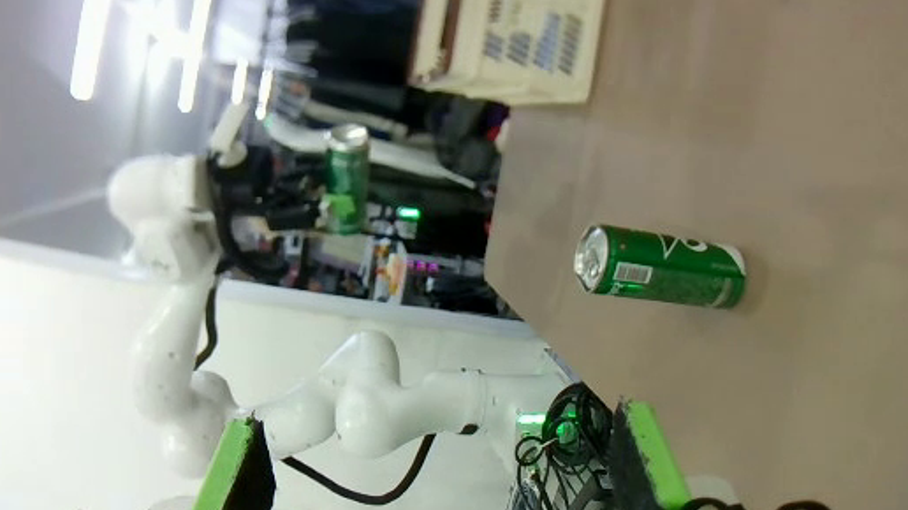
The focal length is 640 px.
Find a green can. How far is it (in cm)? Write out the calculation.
Position in the image: (618, 262)
Edge pixels: (655, 300), (665, 234)
Size in pixels = √((665 − 655)² + (300 − 234)²) = 67 px
Real size ≈ 4.9 cm
Depth = focal length × real size / size in pixels = 640 × 4.9 / 67 = 46.8 cm
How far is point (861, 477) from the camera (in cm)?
29.5
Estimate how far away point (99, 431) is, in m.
1.761
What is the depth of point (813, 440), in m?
0.344
